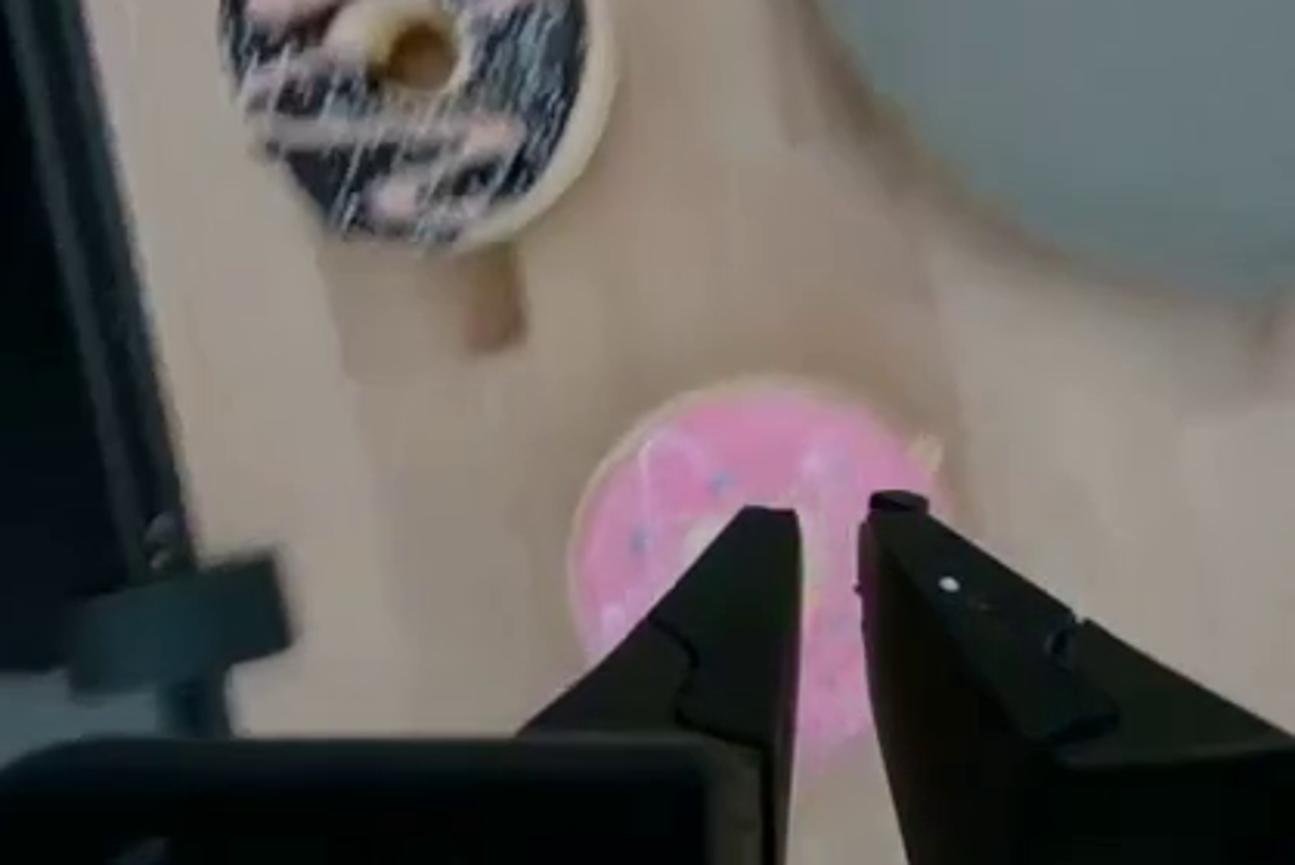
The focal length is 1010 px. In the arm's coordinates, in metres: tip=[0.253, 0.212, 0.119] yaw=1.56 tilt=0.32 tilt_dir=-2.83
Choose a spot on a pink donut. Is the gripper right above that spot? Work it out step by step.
Pink donut: pixel (769, 444)
Spot straight below the gripper: (834, 418)
Offset right in the image: about -0.013 m
Offset up in the image: about -0.005 m
Image right, in the arm's axes = (cos(yaw), sin(yaw)) = (cos(1.56), sin(1.56)) = (0.011, 1.000)
Image up, in the arm's axes = (-sin(yaw), cos(yaw)) = (-1.000, 0.011)
Move = offset right * image right + offset up * image up = -0.013 * (0.011, 1.000) + (-0.005) * (-1.000, 0.011) = (0.005, -0.013) m
Target = tip + move = (0.253, 0.212) + (0.005, -0.013) = (0.258, 0.199) m
Length of the move = sqrt(0.005^2 + (-0.013)^2) = 0.014 m
Lined up (within 0.02 m)? 0.014 < 0.02, so yes
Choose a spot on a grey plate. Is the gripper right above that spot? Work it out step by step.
Grey plate: pixel (1271, 32)
Spot straight below the gripper: (834, 418)
Offset right in the image: about 0.093 m
Offset up in the image: about 0.082 m
Image right, in the arm's axes = (cos(yaw), sin(yaw)) = (cos(1.56), sin(1.56)) = (0.011, 1.000)
Image up, in the arm's axes = (-sin(yaw), cos(yaw)) = (-1.000, 0.011)
Move = offset right * image right + offset up * image up = 0.093 * (0.011, 1.000) + 0.082 * (-1.000, 0.011) = (-0.081, 0.094) m
Target = tip + move = (0.253, 0.212) + (-0.081, 0.094) = (0.172, 0.306) m
Length of the move = sqrt((-0.081)^2 + 0.094^2) = 0.124 m
Lined up (within 0.02 m)? 0.124 >= 0.02, so no
